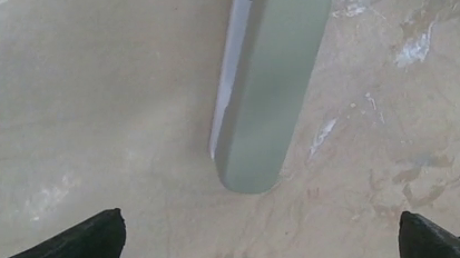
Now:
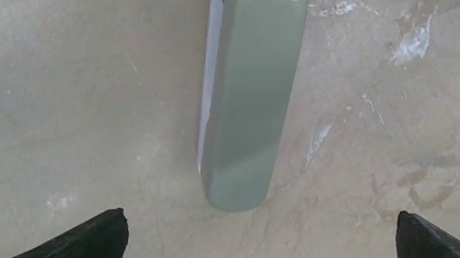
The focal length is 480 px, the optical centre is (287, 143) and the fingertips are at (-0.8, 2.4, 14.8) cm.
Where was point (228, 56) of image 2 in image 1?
[256, 44]
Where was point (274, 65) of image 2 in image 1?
[299, 55]
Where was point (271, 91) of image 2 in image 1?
[294, 80]
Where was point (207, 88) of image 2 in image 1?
[227, 76]
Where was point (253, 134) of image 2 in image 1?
[274, 119]
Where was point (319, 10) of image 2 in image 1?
[332, 11]
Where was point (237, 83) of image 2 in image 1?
[263, 70]
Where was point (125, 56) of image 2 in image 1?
[150, 41]
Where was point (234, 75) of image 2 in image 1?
[260, 62]
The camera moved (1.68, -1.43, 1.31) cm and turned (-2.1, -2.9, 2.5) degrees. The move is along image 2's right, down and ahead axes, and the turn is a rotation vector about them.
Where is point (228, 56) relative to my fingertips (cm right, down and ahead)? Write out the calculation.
Same point in image 1: (256, 44)
Lens distortion: small
Corrected for the turn = (256, 44) rotated by (2.1, 2.9, -2.5) degrees = (275, 27)
Parallax in x = 275 - 228 = 47 px
Pixels from centre = 275 - 287 = -12 px
Depth = (focal length * move right - pixels from centre * move ahead) / parallax = (480 * 1.68 - (-12) * 1.31) / 47 = (806.4 - (-15.72)) / 47 = 822.12 / 47 = 17.5 cm
Right of the camera = (x - centre x) * depth / focal length = (228 - 287) * 17.5 / 480 = -2.2 cm
Down from the camera = (y - centre y) * depth / focal length = (56 - 143) * 17.5 / 480 = -3.2 cm
Offset = (right, down, depth) - fingertips = (-2.2, -3.2, 17.5) - (-0.8, 2.4, 14.8) = (-1.4, -5.6, 2.7) cm
Between the fingers? no
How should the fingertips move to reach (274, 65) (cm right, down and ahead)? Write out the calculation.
Same point in image 1: (299, 55)
Lens distortion: small
Corrected for the turn = (299, 55) rotated by (2.1, 2.9, -2.5) degrees = (319, 35)
Parallax in x = 319 - 274 = 45 px
Pixels from centre = 319 - 287 = 32 px
Depth = (focal length * move right - pixels from centre * move ahead) / parallax = (480 * 1.68 - 32 * 1.31) / 45 = (806.4 - 41.92) / 45 = 764.48 / 45 = 17.0 cm
Right of the camera = (x - centre x) * depth / focal length = (274 - 287) * 17.0 / 480 = -0.5 cm
Down from the camera = (y - centre y) * depth / focal length = (65 - 143) * 17.0 / 480 = -2.8 cm
Offset = (right, down, depth) - fingertips = (-0.5, -2.8, 17.0) - (-0.8, 2.4, 14.8) = (0.3, -5.2, 2.2) cm
Between the fingers? no
